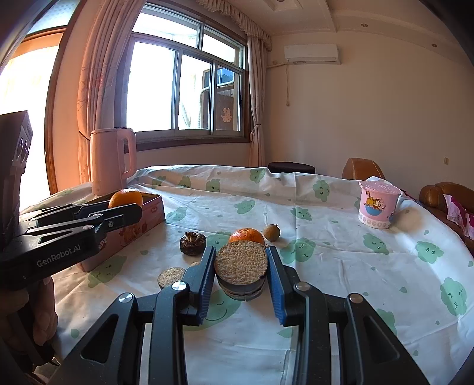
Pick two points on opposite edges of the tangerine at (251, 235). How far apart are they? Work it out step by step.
Actual size ≈ 4.0 cm
Edges: (231, 234), (263, 237)
Size in the image = sqrt((263 - 231)^2 + (237 - 234)^2) = 32 px
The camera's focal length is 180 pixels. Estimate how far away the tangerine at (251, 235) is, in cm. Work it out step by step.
Distance = focal length * actual size / size in the image = 180 * 4.0 / 32 = 22.5 cm
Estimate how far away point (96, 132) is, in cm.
40.7
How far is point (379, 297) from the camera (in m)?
0.143
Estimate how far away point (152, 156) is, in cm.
132.0
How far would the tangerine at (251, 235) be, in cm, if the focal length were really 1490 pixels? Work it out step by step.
Distance = focal length * actual size / size in the image = 1490 * 4.0 / 32 = 186.2 cm
